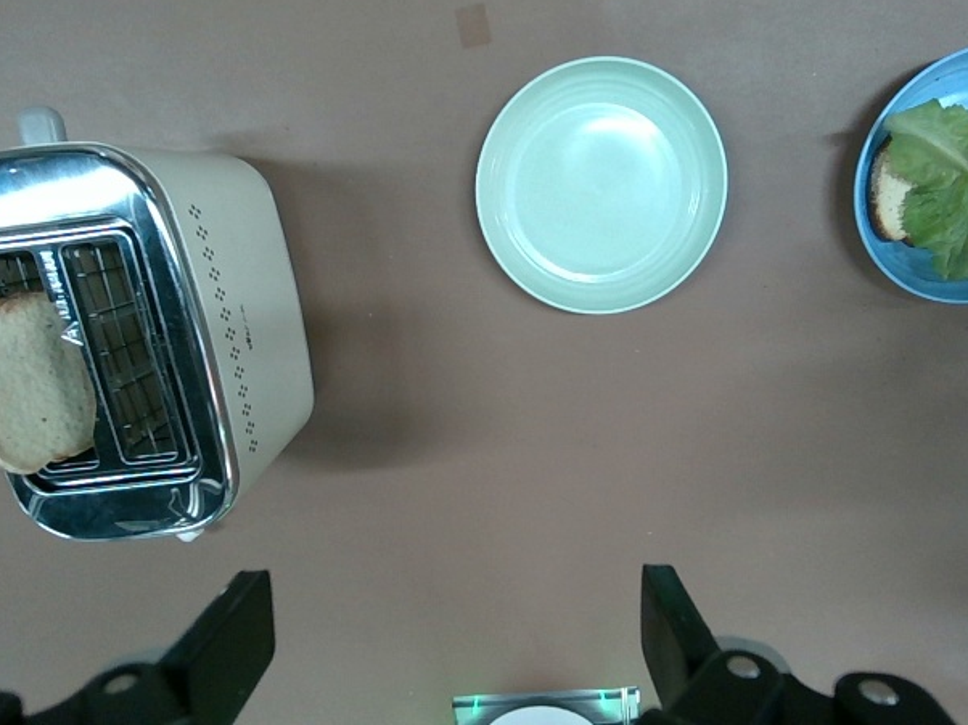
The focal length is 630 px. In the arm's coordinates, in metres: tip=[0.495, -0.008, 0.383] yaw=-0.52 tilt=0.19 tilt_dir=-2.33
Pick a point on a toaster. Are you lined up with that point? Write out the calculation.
Toaster: pixel (158, 251)
Spot straight below the gripper: (507, 296)
Gap right in the picture ≈ -0.195 m
Gap up in the picture ≈ 0.065 m
Picture right, in the arm's axes = (cos(yaw), sin(yaw)) = (cos(-0.52), sin(-0.52)) = (0.868, -0.497)
Picture up, in the arm's axes = (-sin(yaw), cos(yaw)) = (0.497, 0.868)
Move = gap right × picture right + gap up × picture up = -0.195 × (0.868, -0.497) + 0.065 × (0.497, 0.868) = (-0.137, 0.153) m
Target = tip + move = (0.495, -0.008) + (-0.137, 0.153) = (0.358, 0.145) m
Length of the move = √((-0.137)² + 0.153²) = 0.205 m
Lined up (within 0.02 m)? 0.205 ≥ 0.02, so no
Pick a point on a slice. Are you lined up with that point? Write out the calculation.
Slice: pixel (36, 383)
Spot straight below the gripper: (507, 296)
Gap right in the picture ≈ -0.277 m
Gap up in the picture ≈ -0.011 m
Picture right, in the arm's axes = (cos(yaw), sin(yaw)) = (cos(-0.52), sin(-0.52)) = (0.868, -0.497)
Picture up, in the arm's axes = (-sin(yaw), cos(yaw)) = (0.497, 0.868)
Move = gap right × picture right + gap up × picture up = -0.277 × (0.868, -0.497) + (-0.011) × (0.497, 0.868) = (-0.246, 0.128) m
Target = tip + move = (0.495, -0.008) + (-0.246, 0.128) = (0.249, 0.120) m
Length of the move = √((-0.246)² + 0.128²) = 0.277 m
Lined up (within 0.02 m)? 0.277 ≥ 0.02, so no
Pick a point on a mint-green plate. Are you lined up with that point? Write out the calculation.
Mint-green plate: pixel (603, 163)
Spot straight below the gripper: (507, 296)
Gap right in the picture ≈ 0.080 m
Gap up in the picture ≈ 0.110 m
Picture right, in the arm's axes = (cos(yaw), sin(yaw)) = (cos(-0.52), sin(-0.52)) = (0.868, -0.497)
Picture up, in the arm's axes = (-sin(yaw), cos(yaw)) = (0.497, 0.868)
Move = gap right × picture right + gap up × picture up = 0.080 × (0.868, -0.497) + 0.110 × (0.497, 0.868) = (0.124, 0.056) m
Target = tip + move = (0.495, -0.008) + (0.124, 0.056) = (0.619, 0.048) m
Length of the move = √(0.124² + 0.056²) = 0.136 m
Lined up (within 0.02 m)? 0.136 ≥ 0.02, so no
